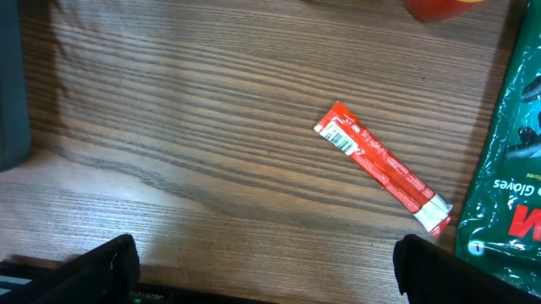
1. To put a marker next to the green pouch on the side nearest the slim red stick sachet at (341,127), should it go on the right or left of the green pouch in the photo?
left
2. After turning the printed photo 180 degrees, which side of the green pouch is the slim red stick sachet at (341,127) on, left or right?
right
